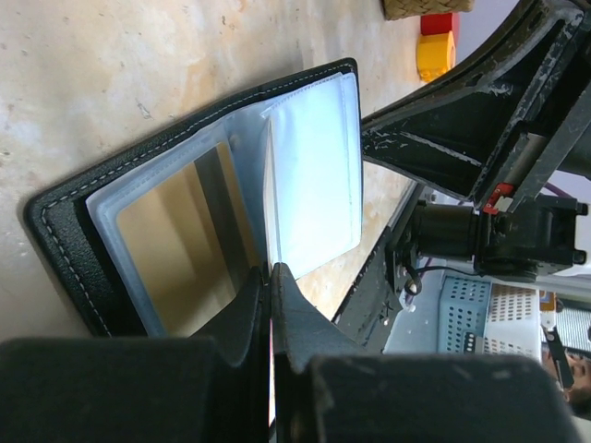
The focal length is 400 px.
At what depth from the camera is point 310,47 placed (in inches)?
8.40

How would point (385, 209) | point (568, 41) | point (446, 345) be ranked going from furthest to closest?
1. point (446, 345)
2. point (385, 209)
3. point (568, 41)

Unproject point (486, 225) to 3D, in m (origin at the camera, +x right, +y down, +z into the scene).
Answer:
(0.192, 0.004, 0.414)

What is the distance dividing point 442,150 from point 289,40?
0.101 meters

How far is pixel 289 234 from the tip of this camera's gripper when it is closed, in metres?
0.039

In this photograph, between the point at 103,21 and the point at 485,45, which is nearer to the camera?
the point at 103,21

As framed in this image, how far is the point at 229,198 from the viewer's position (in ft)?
0.492

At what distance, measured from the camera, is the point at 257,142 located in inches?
6.04

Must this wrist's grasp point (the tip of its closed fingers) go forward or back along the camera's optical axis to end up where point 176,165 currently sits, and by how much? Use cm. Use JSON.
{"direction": "back", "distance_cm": 2.4}

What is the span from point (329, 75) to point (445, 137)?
0.269 feet

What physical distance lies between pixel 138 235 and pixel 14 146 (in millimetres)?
40

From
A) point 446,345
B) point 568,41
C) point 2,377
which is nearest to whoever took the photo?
point 2,377

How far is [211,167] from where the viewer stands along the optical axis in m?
0.139

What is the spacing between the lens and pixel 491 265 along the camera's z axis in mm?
408

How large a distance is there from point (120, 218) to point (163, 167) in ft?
0.070

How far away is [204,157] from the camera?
0.444 feet

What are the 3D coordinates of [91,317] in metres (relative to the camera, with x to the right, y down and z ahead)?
(-0.055, 0.026, 0.104)

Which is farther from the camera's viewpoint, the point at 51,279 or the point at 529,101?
the point at 529,101

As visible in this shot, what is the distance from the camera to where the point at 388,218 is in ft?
1.297

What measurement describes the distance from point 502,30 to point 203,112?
165 mm

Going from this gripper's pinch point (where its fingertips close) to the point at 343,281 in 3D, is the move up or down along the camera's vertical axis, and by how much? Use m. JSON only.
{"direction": "down", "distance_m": 0.026}

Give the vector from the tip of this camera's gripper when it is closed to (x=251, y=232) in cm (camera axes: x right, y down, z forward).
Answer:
(-0.9, -1.5, 1.5)

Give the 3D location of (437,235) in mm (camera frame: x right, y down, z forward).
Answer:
(151, 15, 437)

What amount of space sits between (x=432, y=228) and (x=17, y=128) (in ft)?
1.350

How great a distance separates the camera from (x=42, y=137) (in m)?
0.091

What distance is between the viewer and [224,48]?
14.9cm
